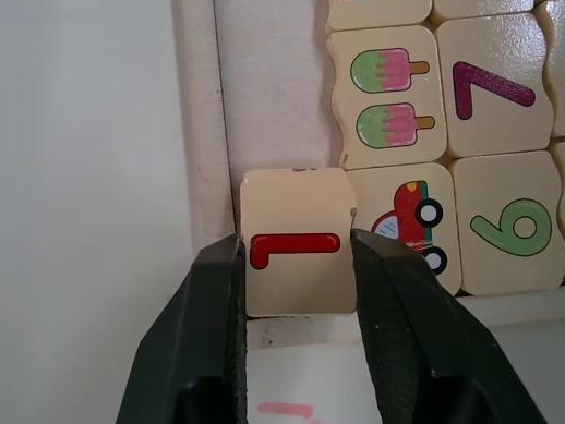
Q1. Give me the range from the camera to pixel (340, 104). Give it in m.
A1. 0.110m

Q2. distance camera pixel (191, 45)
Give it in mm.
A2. 109mm

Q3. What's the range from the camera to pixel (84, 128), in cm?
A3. 10.8cm

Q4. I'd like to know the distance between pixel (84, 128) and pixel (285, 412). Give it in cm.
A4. 9.2cm

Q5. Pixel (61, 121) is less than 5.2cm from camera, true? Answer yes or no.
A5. No

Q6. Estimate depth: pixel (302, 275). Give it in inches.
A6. 3.8in

